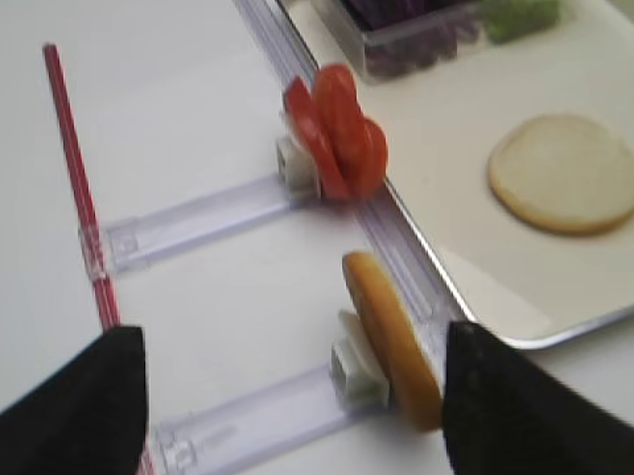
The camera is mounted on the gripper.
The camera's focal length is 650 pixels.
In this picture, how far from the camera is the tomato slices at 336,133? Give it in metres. 0.392 metres
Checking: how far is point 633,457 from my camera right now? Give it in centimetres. 7.4 centimetres
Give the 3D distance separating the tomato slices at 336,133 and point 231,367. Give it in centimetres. 15.1 centimetres
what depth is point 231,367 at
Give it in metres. 0.359 metres
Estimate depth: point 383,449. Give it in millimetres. 332 millimetres
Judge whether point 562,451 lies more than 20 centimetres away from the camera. no
